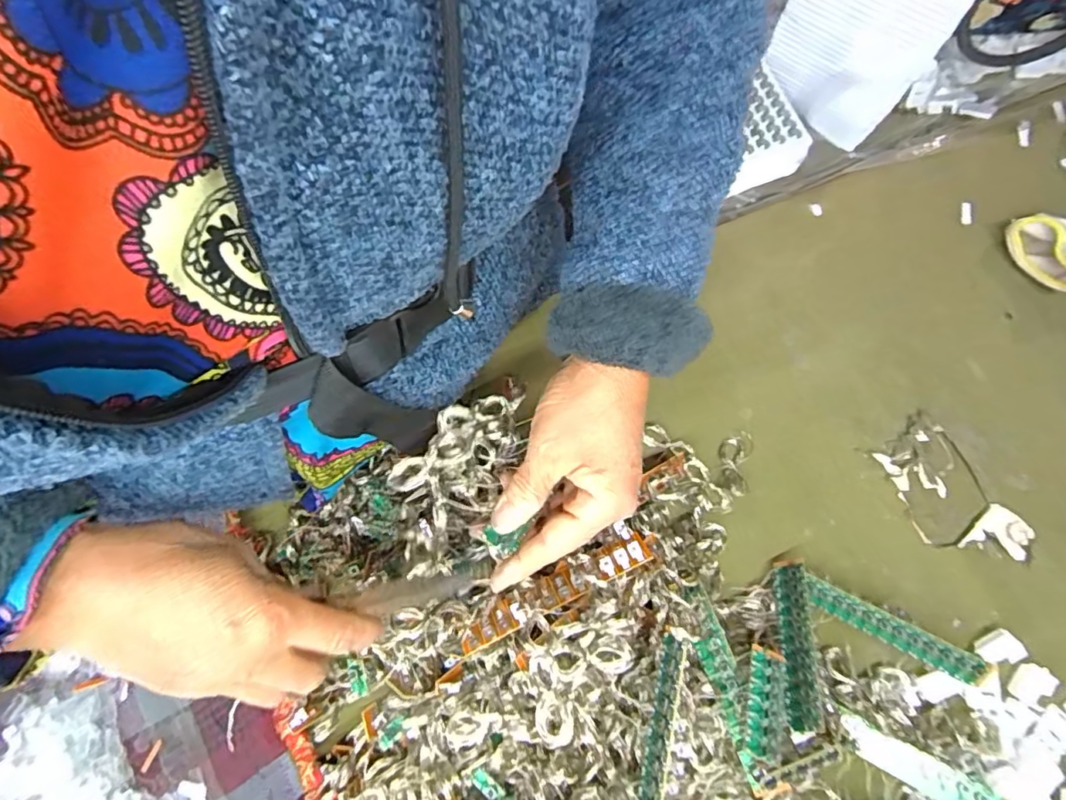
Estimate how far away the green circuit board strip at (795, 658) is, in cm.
37.9
